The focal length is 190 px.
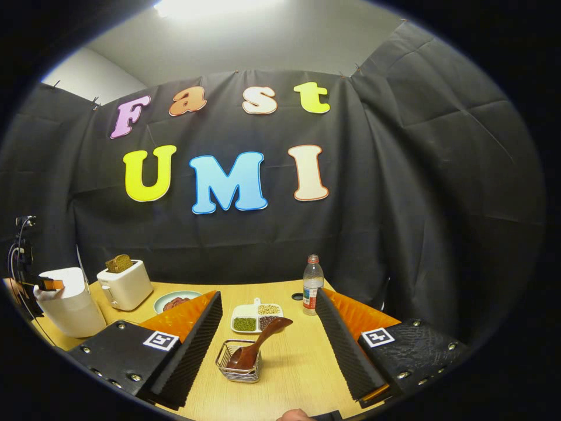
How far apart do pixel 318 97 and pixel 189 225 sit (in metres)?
1.056

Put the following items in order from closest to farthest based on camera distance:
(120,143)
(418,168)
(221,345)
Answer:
(221,345) < (418,168) < (120,143)

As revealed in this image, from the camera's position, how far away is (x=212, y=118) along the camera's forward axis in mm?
828

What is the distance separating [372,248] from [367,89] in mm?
983

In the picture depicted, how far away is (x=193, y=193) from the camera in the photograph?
31.97 inches

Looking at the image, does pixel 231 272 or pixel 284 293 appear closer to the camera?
pixel 284 293

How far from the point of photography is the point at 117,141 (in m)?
0.715

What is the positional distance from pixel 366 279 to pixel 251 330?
0.581m

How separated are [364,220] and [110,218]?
132.3 centimetres

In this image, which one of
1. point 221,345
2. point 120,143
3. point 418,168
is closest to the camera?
point 221,345

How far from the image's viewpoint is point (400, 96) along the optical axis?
0.572 meters

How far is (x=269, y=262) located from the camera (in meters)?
0.835

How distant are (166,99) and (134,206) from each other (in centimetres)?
74.6

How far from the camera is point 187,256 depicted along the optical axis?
0.803 m

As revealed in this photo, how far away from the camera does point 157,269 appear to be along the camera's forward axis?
781 mm

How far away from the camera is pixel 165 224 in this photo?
792 mm

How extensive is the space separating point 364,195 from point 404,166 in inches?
9.74

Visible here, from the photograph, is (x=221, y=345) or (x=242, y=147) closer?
(x=221, y=345)

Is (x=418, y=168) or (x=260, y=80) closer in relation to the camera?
(x=418, y=168)

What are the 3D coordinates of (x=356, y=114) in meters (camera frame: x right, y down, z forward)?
(0.427, -0.596, 0.853)

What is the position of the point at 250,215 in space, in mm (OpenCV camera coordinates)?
(-132, 25, 835)

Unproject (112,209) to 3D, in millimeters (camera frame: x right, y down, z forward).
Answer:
(-920, -16, 725)

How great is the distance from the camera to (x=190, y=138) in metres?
0.811
